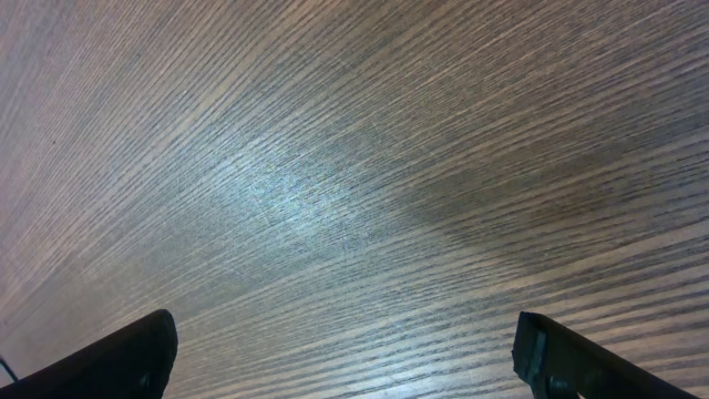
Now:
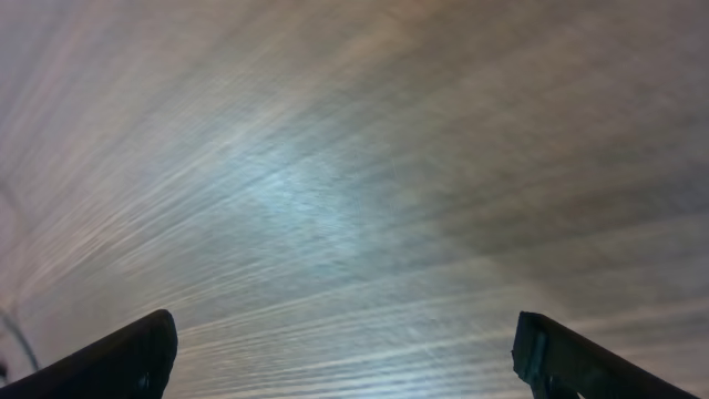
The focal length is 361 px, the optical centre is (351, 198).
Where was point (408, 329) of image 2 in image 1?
[374, 304]
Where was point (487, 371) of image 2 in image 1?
[455, 337]
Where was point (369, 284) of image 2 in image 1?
[331, 262]
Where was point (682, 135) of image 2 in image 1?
[618, 71]
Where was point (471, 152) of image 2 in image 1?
[414, 114]
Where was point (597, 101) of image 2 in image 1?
[532, 45]
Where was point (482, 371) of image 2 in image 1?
[450, 338]
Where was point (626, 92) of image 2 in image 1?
[559, 32]
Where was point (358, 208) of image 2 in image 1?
[311, 186]
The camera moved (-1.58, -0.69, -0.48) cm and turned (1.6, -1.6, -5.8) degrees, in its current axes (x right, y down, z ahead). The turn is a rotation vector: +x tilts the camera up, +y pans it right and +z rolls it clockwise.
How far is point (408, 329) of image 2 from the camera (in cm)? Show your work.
In image 1: (374, 304)
Lens distortion: small
Without the rotation = (374, 304) rotated by (-1.6, 1.6, 5.8) degrees = (373, 318)
Shift in x = 373 - 408 = -35 px
Pixels from centre = 373 - 351 = 22 px
Depth = (focal length * move right - pixels from centre * move ahead) / shift = (361 * (-1.58) - 22 * (-0.48)) / (-35) = (-570.38 - (-10.56)) / (-35) = -559.82 / (-35) = 16.0 cm
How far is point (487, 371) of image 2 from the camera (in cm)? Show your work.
In image 1: (455, 337)
Lens distortion: small
Without the rotation = (455, 337) rotated by (-1.6, 1.6, 5.8) degrees = (452, 360)
Shift in x = 452 - 487 = -35 px
Pixels from centre = 452 - 351 = 101 px
Depth = (focal length * move right - pixels from centre * move ahead) / shift = (361 * (-1.58) - 101 * (-0.48)) / (-35) = (-570.38 - (-48.48)) / (-35) = -521.9 / (-35) = 14.9 cm
